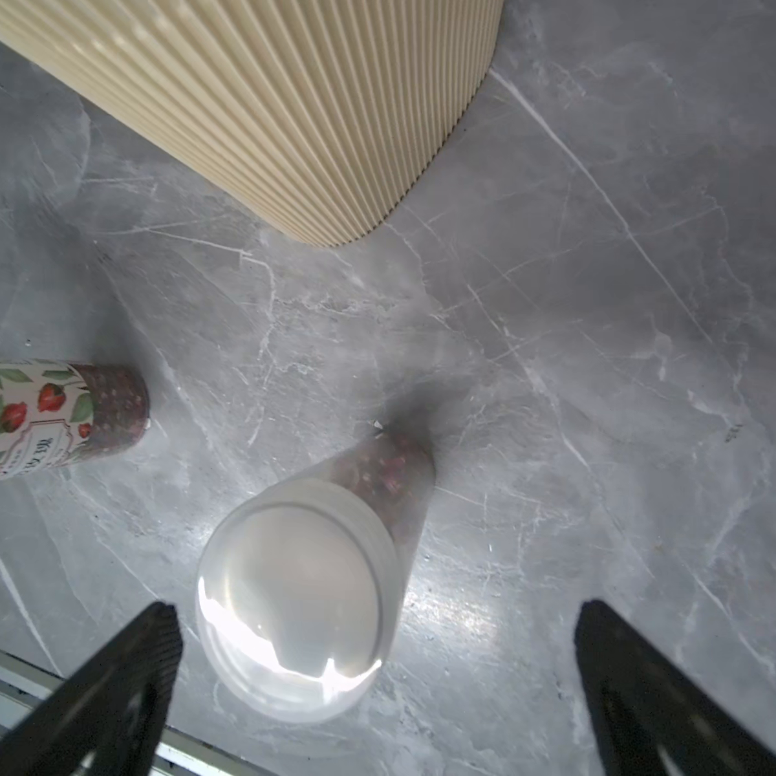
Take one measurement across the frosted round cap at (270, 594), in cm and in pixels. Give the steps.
Real size ≈ 5.7 cm
Endpoints: (198, 579), (396, 620)
Apparent size = sqrt((396 - 198)^2 + (620 - 579)^2) = 202 px
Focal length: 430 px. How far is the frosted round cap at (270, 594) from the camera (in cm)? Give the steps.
Distance from the camera = focal length * real size / apparent size = 430 * 5.7 / 202 = 12.1 cm
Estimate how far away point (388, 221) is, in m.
0.292
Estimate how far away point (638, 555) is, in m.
0.254
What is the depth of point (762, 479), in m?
0.243
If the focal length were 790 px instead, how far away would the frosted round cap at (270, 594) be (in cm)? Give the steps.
Distance from the camera = focal length * real size / apparent size = 790 * 5.7 / 202 = 22.3 cm
